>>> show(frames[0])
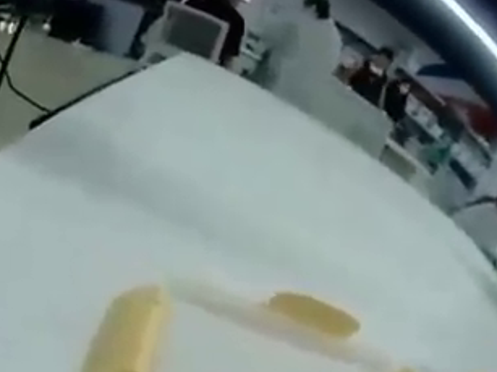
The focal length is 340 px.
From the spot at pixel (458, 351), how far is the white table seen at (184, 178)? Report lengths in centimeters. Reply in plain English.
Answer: My estimate is 37.6 cm.
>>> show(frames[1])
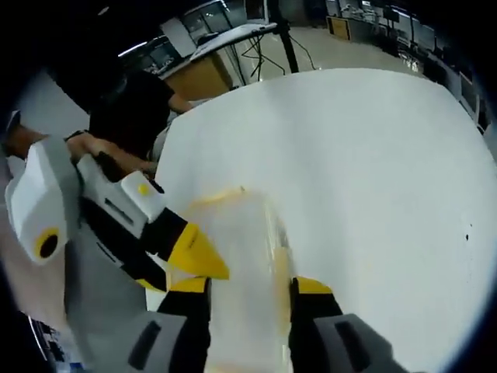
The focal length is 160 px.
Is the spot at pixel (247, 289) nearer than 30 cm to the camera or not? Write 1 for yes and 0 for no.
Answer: 1
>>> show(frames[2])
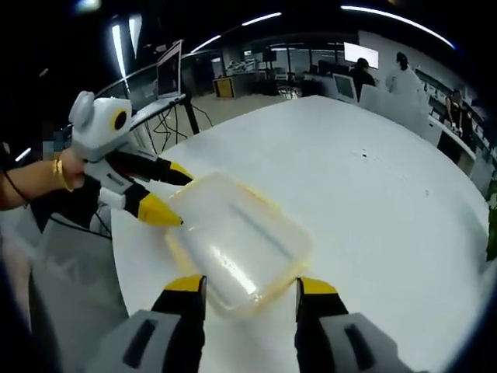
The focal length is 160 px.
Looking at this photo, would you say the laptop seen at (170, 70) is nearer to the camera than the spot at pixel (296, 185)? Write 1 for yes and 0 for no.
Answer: 0
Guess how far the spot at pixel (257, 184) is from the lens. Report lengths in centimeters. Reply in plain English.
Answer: About 30.5 cm.
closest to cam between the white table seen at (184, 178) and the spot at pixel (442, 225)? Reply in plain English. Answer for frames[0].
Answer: The white table seen at (184, 178) is closest.
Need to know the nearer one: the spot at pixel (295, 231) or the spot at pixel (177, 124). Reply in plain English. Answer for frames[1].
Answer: Looks like the spot at pixel (295, 231).
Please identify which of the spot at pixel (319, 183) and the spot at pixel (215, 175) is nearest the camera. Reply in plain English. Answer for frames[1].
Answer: The closer one is the spot at pixel (319, 183).
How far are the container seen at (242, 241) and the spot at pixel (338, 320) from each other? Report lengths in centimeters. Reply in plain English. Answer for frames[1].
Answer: Estimated: 16.1 cm.
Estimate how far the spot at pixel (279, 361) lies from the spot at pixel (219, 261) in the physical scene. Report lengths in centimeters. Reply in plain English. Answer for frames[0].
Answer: Close to 8.1 cm.
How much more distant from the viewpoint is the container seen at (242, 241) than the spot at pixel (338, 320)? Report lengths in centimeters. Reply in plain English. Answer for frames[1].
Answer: The container seen at (242, 241) is farther by 15.3 cm.
